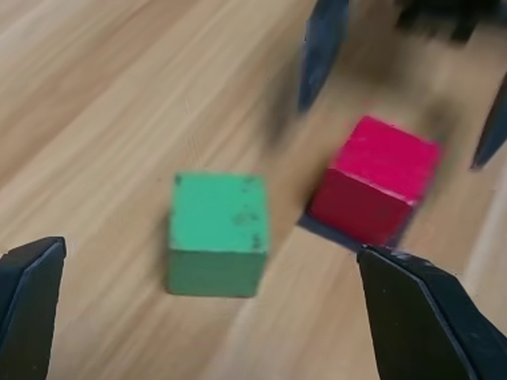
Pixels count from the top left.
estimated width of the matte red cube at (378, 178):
0.039 metres
